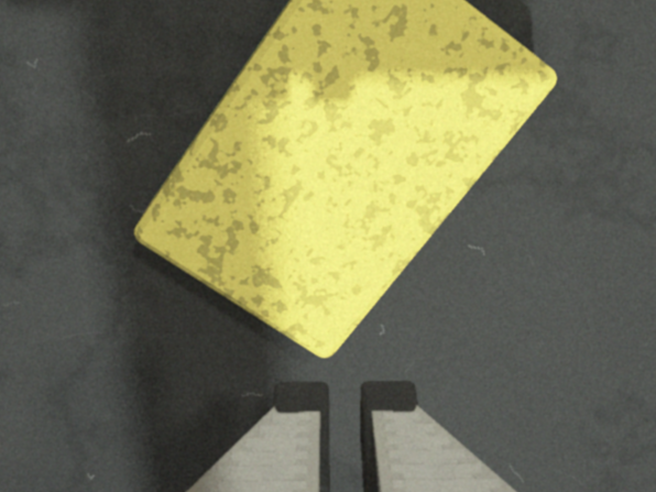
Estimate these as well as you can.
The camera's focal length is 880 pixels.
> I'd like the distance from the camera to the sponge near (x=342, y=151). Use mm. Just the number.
229
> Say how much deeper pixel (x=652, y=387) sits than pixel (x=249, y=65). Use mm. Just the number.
65
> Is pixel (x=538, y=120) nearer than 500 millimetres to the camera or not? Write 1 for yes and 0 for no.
1
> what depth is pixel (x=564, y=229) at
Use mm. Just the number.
267
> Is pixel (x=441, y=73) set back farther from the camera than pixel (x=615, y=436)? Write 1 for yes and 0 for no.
0
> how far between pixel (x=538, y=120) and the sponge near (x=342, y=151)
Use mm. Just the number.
63
